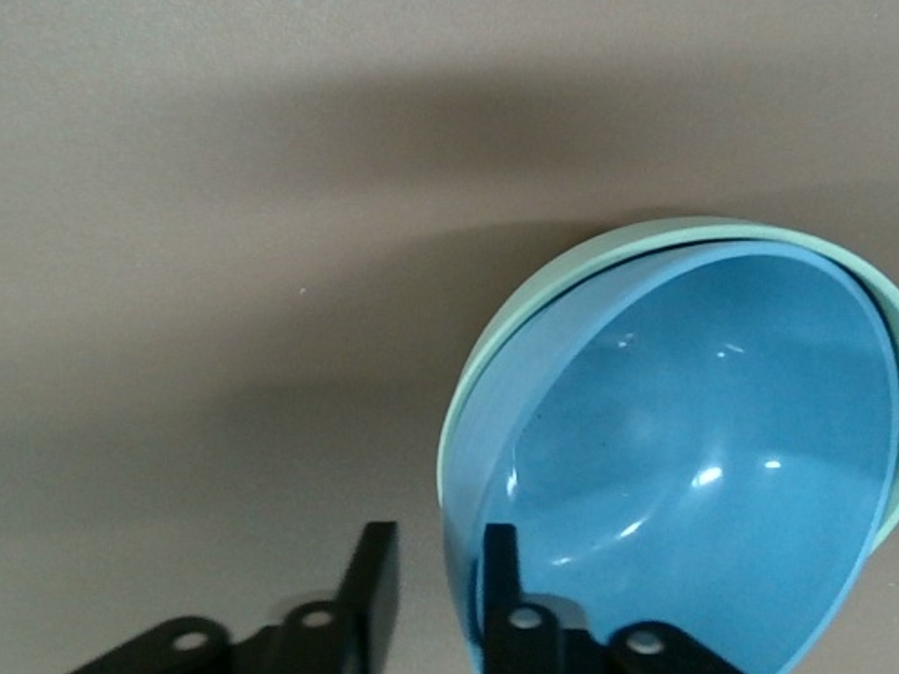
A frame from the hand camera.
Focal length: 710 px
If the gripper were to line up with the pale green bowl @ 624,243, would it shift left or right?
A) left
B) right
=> B) right
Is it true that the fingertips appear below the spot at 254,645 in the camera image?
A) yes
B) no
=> B) no
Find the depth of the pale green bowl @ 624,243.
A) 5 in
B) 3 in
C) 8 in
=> C) 8 in
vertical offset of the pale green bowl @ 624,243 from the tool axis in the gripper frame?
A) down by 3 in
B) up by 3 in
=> B) up by 3 in
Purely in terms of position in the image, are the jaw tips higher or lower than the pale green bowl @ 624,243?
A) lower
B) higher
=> A) lower
